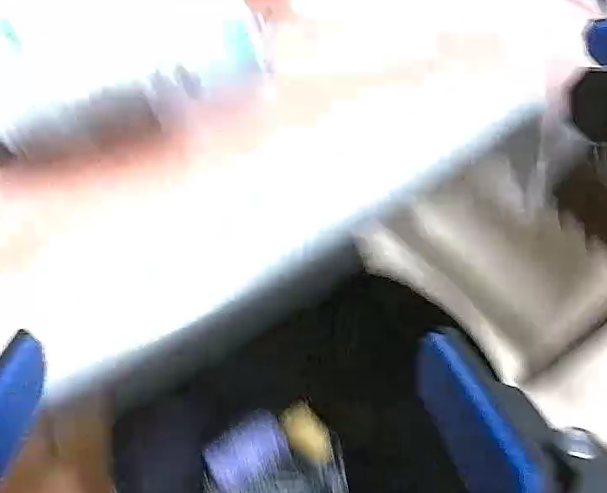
Query: Measure how far pixel <426, 69> and pixel <196, 71> are from each other. Answer in inches.
Result: 5.5
Query: Need depth of pixel <276, 123> from the camera. Answer in inches.
Result: 8.7
Query: In three-dimensional space, how far apart are pixel <378, 131> and pixel <403, 198> in inches?
Result: 1.5
Query: If I'm looking through this camera, how far away is pixel <183, 239> in inches?
Result: 7.1
Query: Under 5 inches from the camera, pixel <378, 131>? Answer yes or no.
Result: no
Query: Distance of pixel <426, 69> from the lens in inches?
Result: 10.3
Query: How far off is pixel <33, 310> from whoever took this picture in inches?
Result: 6.1
